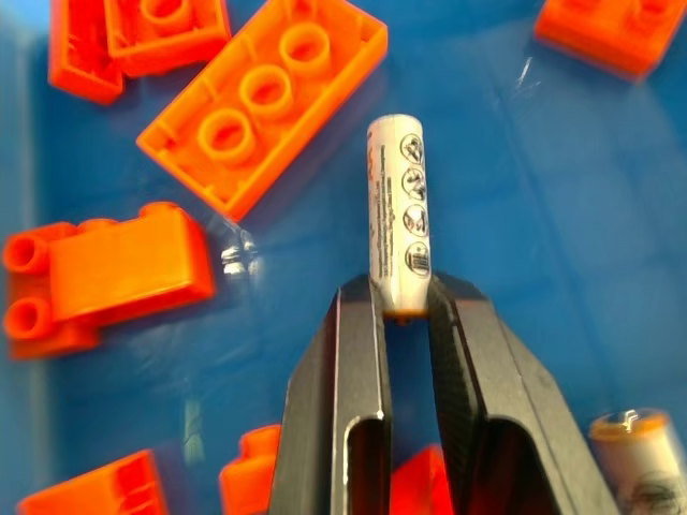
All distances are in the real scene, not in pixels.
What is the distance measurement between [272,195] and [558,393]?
8.2cm

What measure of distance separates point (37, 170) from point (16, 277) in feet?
0.121

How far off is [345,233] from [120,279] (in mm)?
55

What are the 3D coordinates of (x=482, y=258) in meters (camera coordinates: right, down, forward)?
(0.037, 0.000, 0.109)

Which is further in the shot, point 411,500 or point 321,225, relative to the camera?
point 321,225

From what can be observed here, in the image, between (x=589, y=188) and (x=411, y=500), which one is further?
(x=589, y=188)

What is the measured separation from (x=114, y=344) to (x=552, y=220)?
11.8cm

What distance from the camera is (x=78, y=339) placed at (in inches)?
3.92

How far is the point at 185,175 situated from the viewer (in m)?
0.105

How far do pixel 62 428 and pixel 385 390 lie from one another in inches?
3.46

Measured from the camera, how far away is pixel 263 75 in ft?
0.360

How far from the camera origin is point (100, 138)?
0.121 meters

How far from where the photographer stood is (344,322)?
0.076 m

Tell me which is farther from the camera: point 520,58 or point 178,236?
point 520,58

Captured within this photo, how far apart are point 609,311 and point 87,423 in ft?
0.435

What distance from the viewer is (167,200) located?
11.6cm

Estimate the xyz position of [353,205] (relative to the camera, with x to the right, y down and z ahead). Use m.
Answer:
(0.004, -0.014, 0.114)

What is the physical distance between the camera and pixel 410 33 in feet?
0.409

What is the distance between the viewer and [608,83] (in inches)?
4.68

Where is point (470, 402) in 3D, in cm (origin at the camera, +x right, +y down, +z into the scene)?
(1.9, 2.1, 6.2)

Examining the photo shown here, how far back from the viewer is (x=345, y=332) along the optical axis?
74mm
